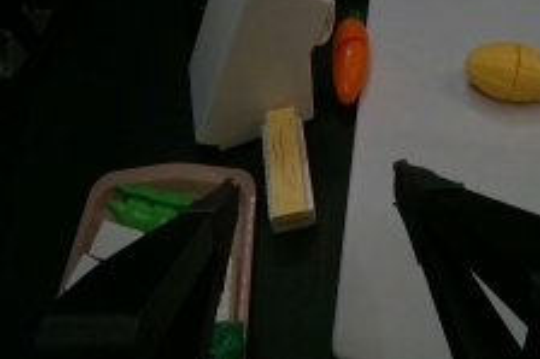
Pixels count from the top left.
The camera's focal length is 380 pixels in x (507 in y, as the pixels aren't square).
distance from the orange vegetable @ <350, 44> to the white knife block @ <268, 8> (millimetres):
113
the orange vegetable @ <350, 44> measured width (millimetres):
31
